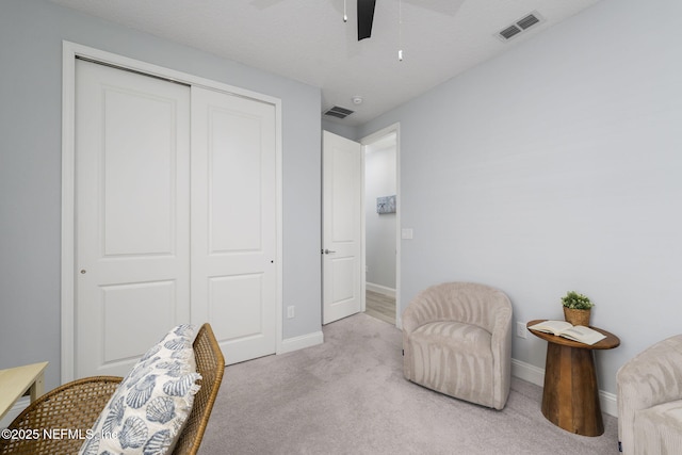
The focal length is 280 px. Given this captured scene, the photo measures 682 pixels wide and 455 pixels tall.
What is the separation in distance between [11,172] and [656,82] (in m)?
3.96

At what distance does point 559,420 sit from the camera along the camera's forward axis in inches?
66.7

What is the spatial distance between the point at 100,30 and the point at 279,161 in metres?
1.55

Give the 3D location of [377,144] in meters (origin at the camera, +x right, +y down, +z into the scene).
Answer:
(0.66, -1.50, 5.11)

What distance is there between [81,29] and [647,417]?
386 centimetres

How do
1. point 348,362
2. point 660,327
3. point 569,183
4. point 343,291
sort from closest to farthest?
point 660,327 < point 569,183 < point 348,362 < point 343,291

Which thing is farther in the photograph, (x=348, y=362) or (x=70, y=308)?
(x=348, y=362)

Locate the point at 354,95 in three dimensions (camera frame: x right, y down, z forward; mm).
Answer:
(151, -1495, 3209)

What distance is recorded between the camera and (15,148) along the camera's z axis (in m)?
1.79

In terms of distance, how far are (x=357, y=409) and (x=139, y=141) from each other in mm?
2522

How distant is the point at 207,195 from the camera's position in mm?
2457

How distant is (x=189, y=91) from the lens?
240cm

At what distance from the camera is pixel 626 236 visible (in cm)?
177

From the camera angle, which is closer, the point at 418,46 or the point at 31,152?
the point at 31,152

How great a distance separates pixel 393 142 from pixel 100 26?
3895mm

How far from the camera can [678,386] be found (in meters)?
1.28

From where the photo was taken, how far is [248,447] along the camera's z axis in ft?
5.13

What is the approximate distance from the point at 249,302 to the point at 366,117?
2788 mm

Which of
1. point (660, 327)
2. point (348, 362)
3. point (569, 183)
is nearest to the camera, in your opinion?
point (660, 327)

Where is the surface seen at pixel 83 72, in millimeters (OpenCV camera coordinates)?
(-1819, -1092, 2006)

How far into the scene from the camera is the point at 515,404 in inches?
76.4

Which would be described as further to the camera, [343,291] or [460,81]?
[343,291]

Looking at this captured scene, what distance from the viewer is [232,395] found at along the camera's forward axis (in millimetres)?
2047
